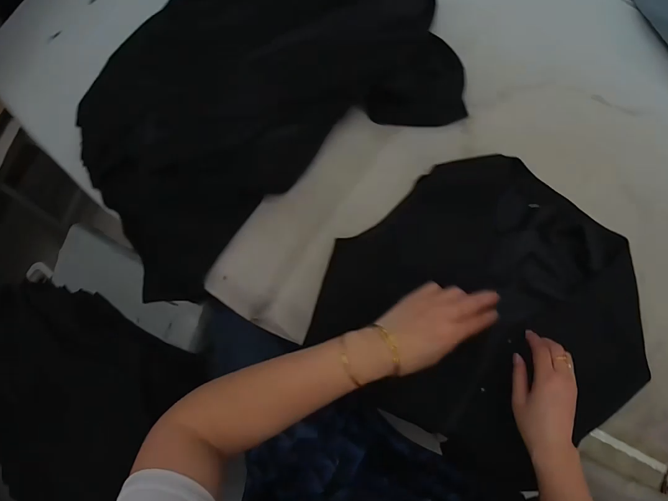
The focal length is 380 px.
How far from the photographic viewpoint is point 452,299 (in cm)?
38.3

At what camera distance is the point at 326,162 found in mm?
518

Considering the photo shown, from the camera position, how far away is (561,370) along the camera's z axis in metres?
0.333

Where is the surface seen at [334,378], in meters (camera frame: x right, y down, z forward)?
(-0.002, 0.119, 0.346)

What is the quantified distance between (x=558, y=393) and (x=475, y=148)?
0.349 meters

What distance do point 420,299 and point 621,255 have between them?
0.299 meters

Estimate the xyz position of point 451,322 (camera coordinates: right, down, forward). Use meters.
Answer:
(0.117, 0.071, 0.365)

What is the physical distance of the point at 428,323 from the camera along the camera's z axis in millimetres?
369

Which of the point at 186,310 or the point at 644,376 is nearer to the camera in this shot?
the point at 644,376

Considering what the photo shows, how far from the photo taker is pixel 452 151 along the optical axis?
1.664 ft

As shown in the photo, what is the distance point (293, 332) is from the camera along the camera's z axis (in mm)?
462

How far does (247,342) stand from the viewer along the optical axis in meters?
0.565

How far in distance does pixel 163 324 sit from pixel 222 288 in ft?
0.577

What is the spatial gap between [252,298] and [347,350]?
0.590 ft

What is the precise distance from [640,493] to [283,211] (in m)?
0.646

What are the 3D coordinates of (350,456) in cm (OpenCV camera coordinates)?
(1.2, 27.7, 46.6)

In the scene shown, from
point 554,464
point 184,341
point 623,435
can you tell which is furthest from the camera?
point 184,341

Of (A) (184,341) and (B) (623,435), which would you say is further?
(A) (184,341)

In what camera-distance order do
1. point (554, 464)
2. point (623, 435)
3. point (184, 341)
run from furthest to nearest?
point (184, 341) > point (623, 435) > point (554, 464)

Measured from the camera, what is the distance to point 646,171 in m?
0.477

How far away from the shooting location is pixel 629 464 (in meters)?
0.335

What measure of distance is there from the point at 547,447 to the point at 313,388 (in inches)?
9.56

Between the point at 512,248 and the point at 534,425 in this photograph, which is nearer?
the point at 534,425
